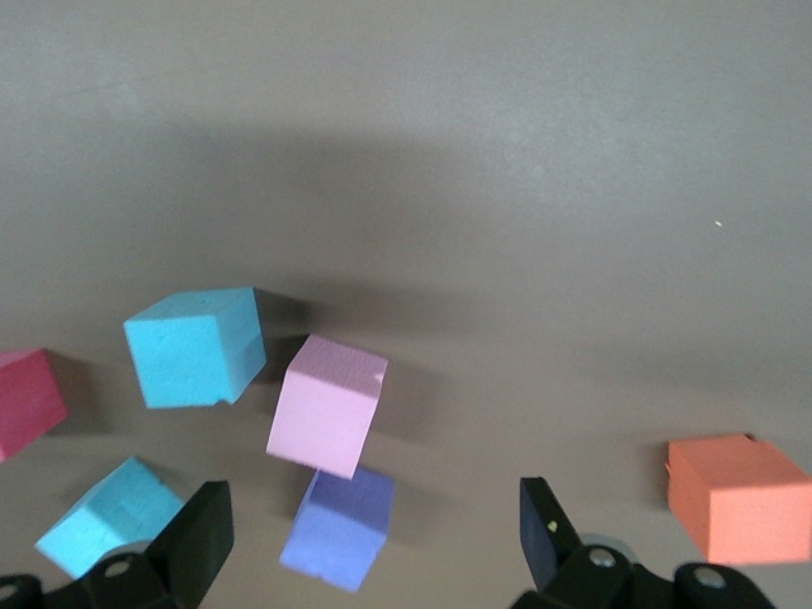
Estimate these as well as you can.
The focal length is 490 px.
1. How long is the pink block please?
roughly 84 mm
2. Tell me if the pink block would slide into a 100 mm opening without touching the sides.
yes
